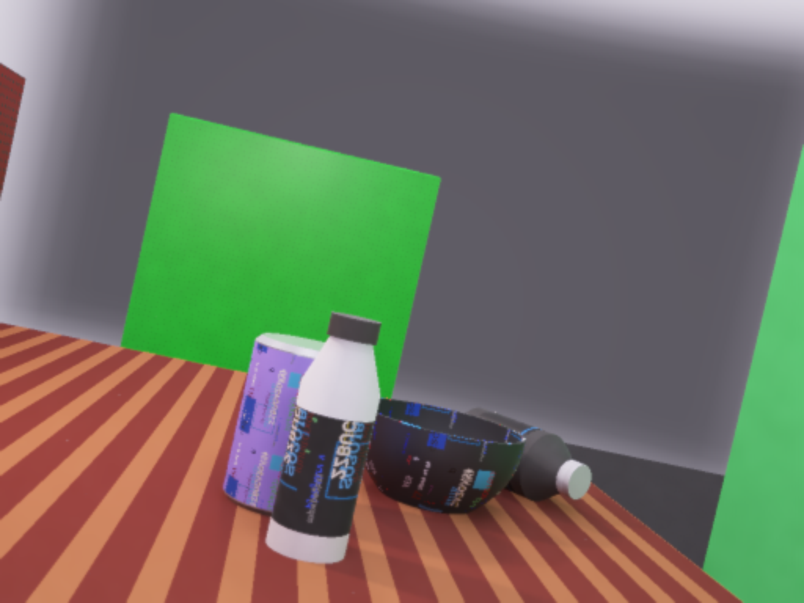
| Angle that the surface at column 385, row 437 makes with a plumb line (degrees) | 6 |
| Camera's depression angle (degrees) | 2 |
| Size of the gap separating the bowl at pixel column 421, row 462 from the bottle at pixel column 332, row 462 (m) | 0.11 |
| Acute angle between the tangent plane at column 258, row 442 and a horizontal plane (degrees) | 90 |
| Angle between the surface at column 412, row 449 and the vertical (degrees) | 8 |
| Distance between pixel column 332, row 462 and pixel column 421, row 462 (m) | 0.16 |
